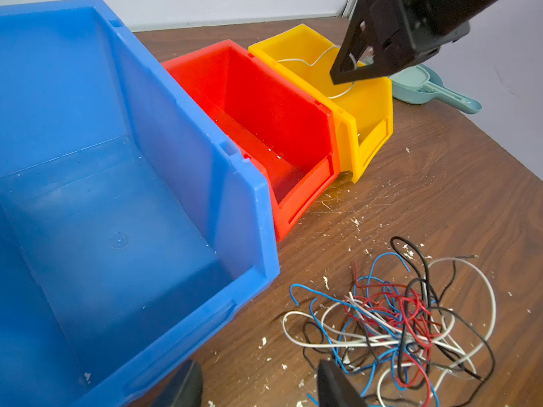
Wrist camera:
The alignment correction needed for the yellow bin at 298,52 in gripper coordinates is 2.3in right and 5.5in up.
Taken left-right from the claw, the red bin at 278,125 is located 1.1in right.
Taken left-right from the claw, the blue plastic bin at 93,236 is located 5.7in left.
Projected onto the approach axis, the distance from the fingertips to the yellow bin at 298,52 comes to 13.5in.
